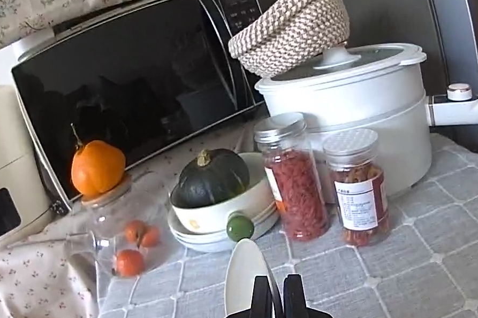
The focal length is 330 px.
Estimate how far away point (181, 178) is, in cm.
44.3
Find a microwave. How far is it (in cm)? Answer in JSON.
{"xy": [143, 75], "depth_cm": 47.5}
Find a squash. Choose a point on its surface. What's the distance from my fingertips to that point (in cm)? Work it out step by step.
Where the fingertips would meet: at (281, 292), depth ≈ 12.9 cm
Squash: at (217, 176), depth ≈ 41.8 cm
Ahead = object depth - fingertip depth = 41.8 - 12.9 = 28.9 cm
Right of the fingertips ≈ -7.9 cm
Down from the fingertips ≈ -6.9 cm
Straight-line distance = √(ahead² + right² + down²) = √(28.9² + (-7.9)² + (-6.9)²) = 30.7 cm
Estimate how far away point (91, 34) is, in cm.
40.2
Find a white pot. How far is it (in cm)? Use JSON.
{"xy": [372, 86], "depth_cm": 33.6}
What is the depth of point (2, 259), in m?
0.42
